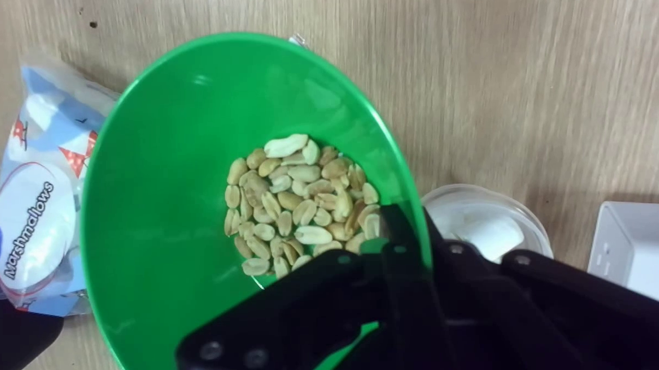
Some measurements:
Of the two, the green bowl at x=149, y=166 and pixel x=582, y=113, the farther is pixel x=582, y=113.
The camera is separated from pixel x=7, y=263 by thirty-one centimetres.
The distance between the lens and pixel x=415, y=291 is ten centimetres.
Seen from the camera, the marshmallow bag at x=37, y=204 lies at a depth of thirty-one centimetres.
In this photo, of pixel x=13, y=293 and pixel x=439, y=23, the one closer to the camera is pixel x=439, y=23.
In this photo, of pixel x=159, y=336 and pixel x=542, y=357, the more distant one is pixel x=159, y=336.
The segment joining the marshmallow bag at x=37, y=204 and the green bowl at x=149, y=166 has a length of sixteen centimetres.
